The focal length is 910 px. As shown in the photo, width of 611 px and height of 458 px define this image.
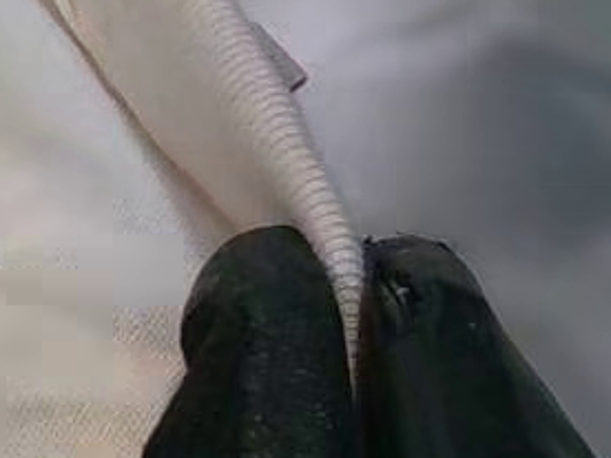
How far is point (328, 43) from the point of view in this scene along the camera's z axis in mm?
293

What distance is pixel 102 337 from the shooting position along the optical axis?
10.9 cm

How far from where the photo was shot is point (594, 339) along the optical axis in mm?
209

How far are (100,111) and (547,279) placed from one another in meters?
0.133

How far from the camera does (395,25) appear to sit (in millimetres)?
289

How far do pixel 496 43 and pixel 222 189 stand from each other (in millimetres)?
190

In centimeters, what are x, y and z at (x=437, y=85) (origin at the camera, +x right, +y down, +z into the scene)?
(3.9, -4.2, 26.9)

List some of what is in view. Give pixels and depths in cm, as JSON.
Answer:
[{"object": "cream shirt", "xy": [277, 111], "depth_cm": 9.5}]

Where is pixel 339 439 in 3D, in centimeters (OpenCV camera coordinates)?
(0.2, 1.5, 6.5)

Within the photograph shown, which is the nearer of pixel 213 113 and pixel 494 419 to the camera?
pixel 494 419

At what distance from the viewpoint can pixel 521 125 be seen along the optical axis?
0.822 ft

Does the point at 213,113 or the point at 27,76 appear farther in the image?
the point at 27,76

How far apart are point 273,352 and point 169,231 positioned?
1.76 inches

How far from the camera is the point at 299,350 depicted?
0.070m

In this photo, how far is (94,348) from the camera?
0.356 ft

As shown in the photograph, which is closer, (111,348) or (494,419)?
(494,419)

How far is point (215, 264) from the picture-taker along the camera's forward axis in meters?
0.085
